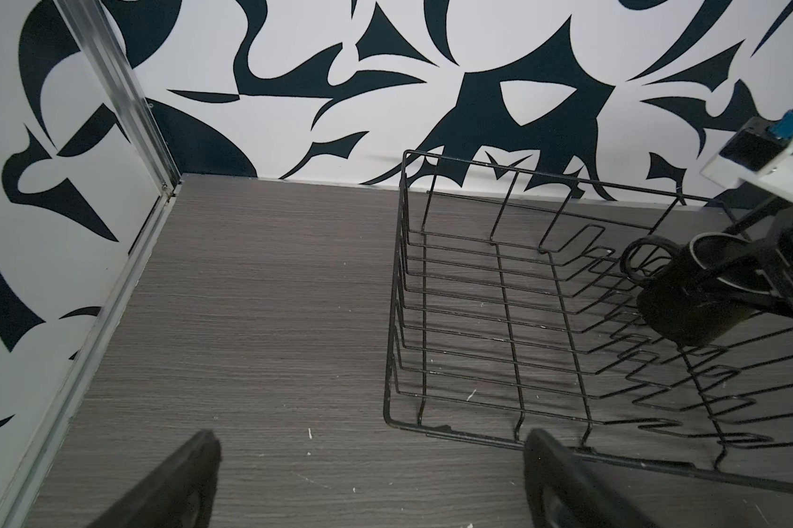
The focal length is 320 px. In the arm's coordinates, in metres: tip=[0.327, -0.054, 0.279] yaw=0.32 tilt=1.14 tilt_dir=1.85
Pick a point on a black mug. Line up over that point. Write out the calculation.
Black mug: pixel (690, 307)
Going straight down, the gripper lands at: (342, 510)
Gap right in the image ≈ 0.352 m
Gap up in the image ≈ 0.153 m
Image right, in the arm's axes = (cos(yaw), sin(yaw)) = (cos(0.32), sin(0.32)) = (0.949, 0.315)
Image up, in the arm's axes = (-sin(yaw), cos(yaw)) = (-0.315, 0.949)
Move = gap right × image right + gap up × image up = 0.352 × (0.949, 0.315) + 0.153 × (-0.315, 0.949) = (0.286, 0.256) m
Goal = tip + move = (0.327, -0.054) + (0.286, 0.256) = (0.613, 0.202) m
Length of the move = √(0.286² + 0.256²) = 0.384 m
Already lined up (within 0.02 m)? 0.384 ≥ 0.02, so no
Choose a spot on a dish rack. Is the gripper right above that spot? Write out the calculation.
Dish rack: pixel (524, 346)
Going straight down, the gripper lands at: (342, 510)
Gap right in the image ≈ 0.230 m
Gap up in the image ≈ 0.162 m
Image right, in the arm's axes = (cos(yaw), sin(yaw)) = (cos(0.32), sin(0.32)) = (0.949, 0.315)
Image up, in the arm's axes = (-sin(yaw), cos(yaw)) = (-0.315, 0.949)
Move = gap right × image right + gap up × image up = 0.230 × (0.949, 0.315) + 0.162 × (-0.315, 0.949) = (0.167, 0.226) m
Goal = tip + move = (0.327, -0.054) + (0.167, 0.226) = (0.494, 0.172) m
Length of the move = √(0.167² + 0.226²) = 0.281 m
Lined up (within 0.02 m)? 0.281 ≥ 0.02, so no
